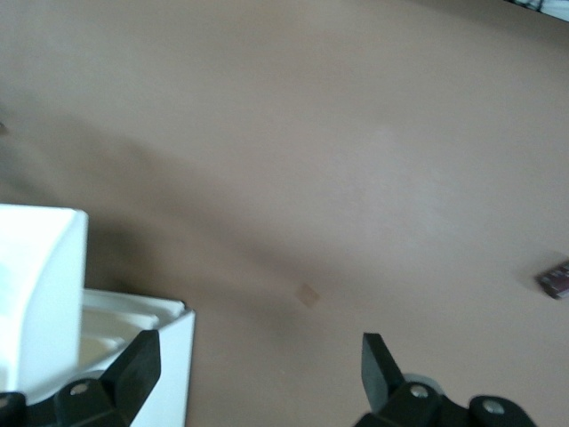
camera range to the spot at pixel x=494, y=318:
437 millimetres
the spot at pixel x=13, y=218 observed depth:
301 millimetres
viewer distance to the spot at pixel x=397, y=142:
458 millimetres
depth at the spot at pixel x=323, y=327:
476 millimetres
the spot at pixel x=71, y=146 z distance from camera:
545 millimetres
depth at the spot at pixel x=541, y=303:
428 millimetres
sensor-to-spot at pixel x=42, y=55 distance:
554 millimetres
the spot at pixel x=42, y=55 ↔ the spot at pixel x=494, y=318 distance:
780 millimetres
